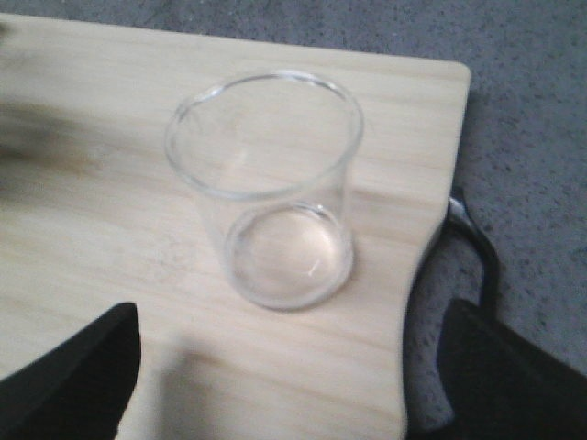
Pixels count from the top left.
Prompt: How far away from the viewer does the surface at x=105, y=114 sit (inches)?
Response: Roughly 8.6 in from the viewpoint.

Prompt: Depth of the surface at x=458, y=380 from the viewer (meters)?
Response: Around 0.107 m.

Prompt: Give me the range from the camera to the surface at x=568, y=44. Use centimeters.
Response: 25.9 cm, roughly.

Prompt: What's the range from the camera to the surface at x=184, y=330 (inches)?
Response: It's roughly 5.6 in from the lens.

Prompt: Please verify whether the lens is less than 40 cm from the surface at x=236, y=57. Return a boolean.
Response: true

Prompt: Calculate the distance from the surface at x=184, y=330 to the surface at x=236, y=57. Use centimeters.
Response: My estimate is 15.7 cm.

